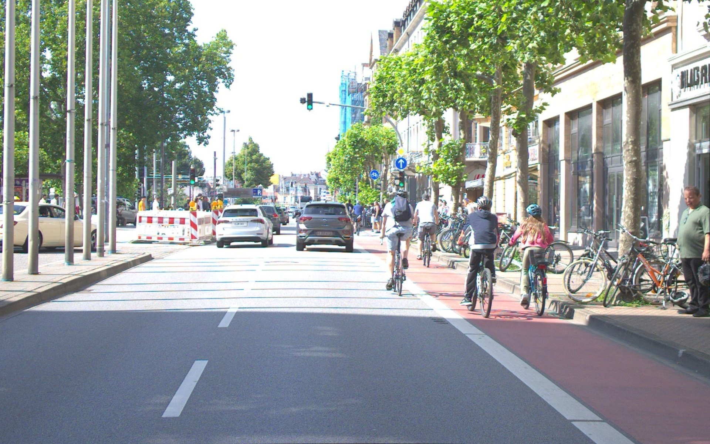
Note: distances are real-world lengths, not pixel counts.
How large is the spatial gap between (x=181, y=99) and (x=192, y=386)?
214 ft

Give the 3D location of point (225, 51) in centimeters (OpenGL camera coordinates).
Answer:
(-764, 988, -7586)

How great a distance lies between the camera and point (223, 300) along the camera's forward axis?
1909 cm

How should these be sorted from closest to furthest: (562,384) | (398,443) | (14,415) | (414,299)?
(398,443), (14,415), (562,384), (414,299)

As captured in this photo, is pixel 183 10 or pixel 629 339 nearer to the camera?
pixel 629 339

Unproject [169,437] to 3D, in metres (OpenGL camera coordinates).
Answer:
(-1.18, -1.41, -8.21)

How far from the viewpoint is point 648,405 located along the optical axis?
988 centimetres

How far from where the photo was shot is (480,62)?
95.8 ft

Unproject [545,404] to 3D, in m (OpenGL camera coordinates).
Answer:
(1.50, -1.44, -9.85)

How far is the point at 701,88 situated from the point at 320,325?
17.8 metres

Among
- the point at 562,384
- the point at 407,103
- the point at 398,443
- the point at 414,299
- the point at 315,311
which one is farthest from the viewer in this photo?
the point at 407,103

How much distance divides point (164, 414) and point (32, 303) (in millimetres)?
9171

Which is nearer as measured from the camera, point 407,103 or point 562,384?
point 562,384

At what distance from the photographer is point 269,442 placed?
8.07 m

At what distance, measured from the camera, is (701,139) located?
30.0m

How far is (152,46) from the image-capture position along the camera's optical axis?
76.9 m

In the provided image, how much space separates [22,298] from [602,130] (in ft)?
88.3

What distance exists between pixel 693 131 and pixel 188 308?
17023 mm

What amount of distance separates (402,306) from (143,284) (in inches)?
253

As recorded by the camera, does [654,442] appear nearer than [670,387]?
Yes

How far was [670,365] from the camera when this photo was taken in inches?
493

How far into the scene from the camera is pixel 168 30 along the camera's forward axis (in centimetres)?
7819

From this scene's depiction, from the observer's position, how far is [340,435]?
8266mm
